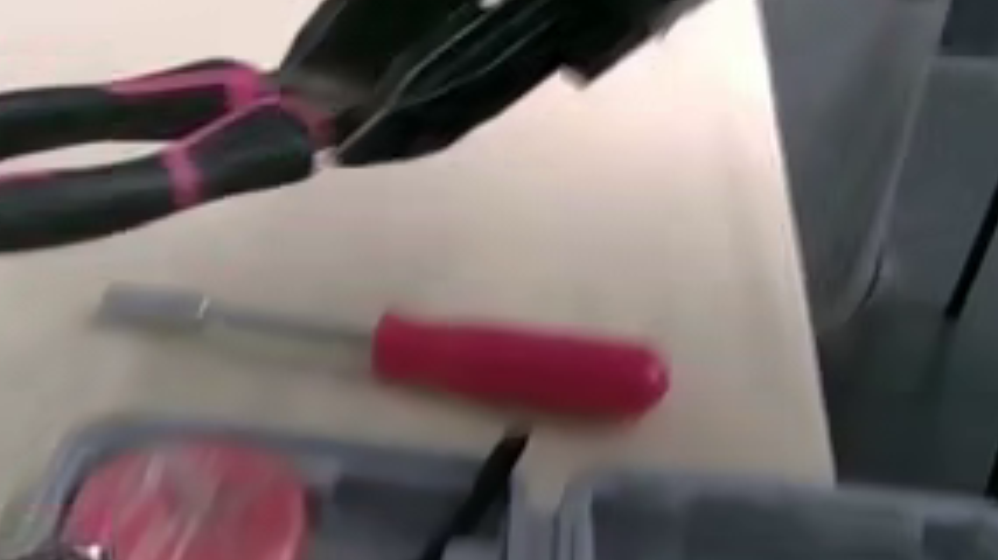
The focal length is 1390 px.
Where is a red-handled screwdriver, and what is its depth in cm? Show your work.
Position in the image: (530, 369)
Opposite edges: (99, 315), (665, 386)
Size in the image = √((665 − 99)² + (386 − 315)²) = 570 px
True size ≈ 16.8 cm
Distance = focal length × true size / size in the image = 1390 × 16.8 / 570 = 41.0 cm
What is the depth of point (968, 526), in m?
0.344
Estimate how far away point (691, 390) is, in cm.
40.4
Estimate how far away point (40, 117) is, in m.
0.282
